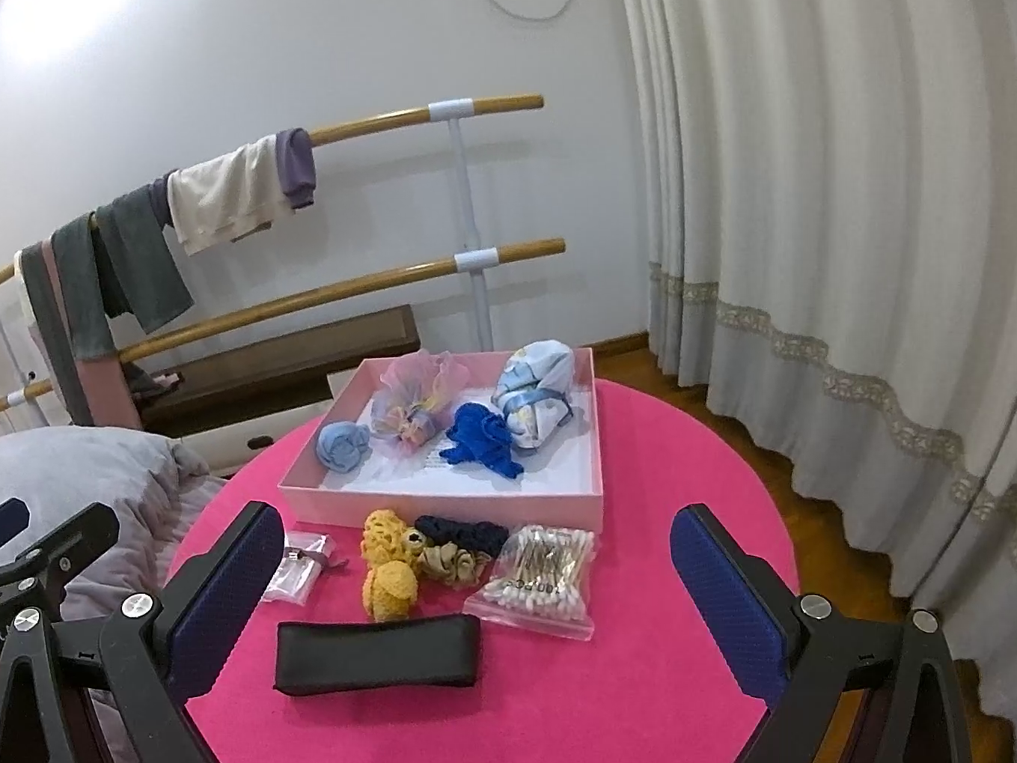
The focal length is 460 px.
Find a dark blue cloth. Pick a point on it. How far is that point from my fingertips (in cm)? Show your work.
Where the fingertips would meet: pixel (479, 504), depth ≈ 12.9 cm
Dark blue cloth: pixel (481, 435), depth ≈ 41.5 cm
Ahead = object depth - fingertip depth = 41.5 - 12.9 = 28.6 cm
Right of the fingertips ≈ 0.4 cm
Down from the fingertips ≈ 1.6 cm
Total distance = √(ahead² + right² + down²) = √(28.6² + 0.4² + 1.6²) = 28.6 cm
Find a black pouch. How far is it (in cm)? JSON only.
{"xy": [319, 658], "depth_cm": 24.8}
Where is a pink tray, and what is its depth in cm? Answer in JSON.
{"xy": [544, 499], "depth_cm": 32.6}
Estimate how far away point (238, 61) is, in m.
1.069
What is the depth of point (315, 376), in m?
1.369
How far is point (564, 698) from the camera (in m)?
0.227
